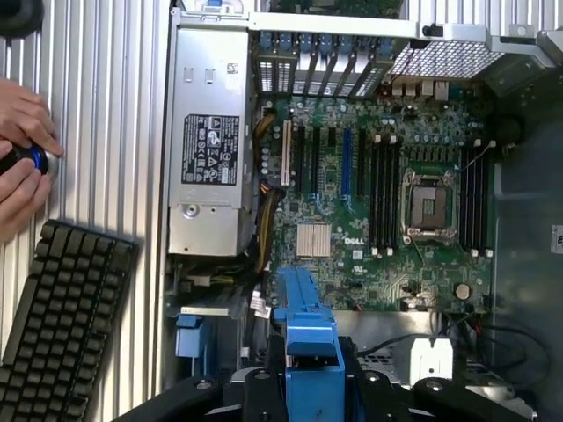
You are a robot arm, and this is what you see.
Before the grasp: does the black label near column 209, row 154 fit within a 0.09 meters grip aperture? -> Yep
